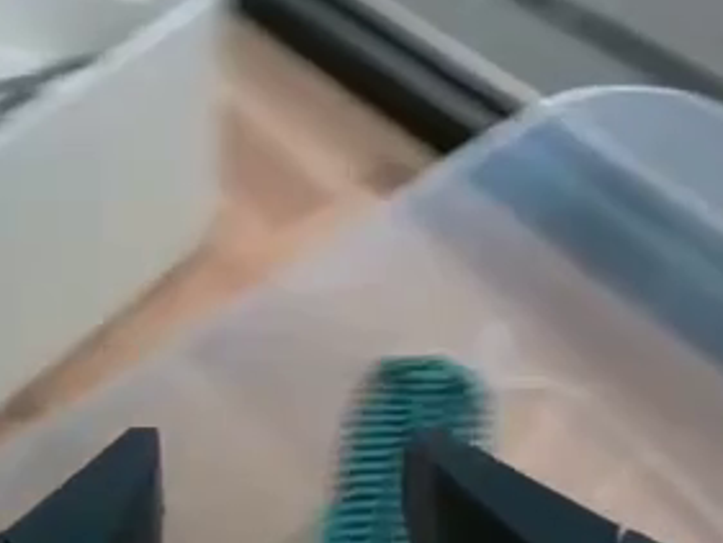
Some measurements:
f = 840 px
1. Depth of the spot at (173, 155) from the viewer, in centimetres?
18.9cm.
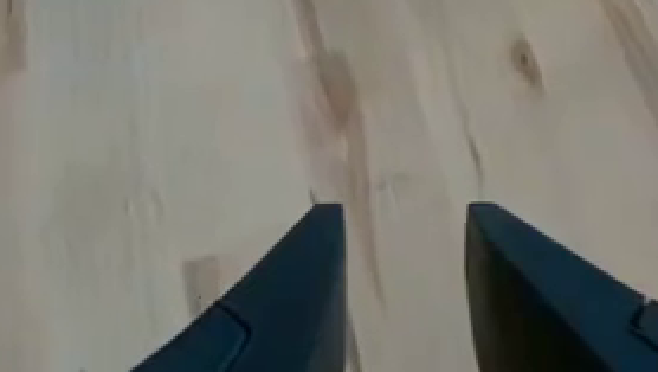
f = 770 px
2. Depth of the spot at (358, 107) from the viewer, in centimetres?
26.1cm.
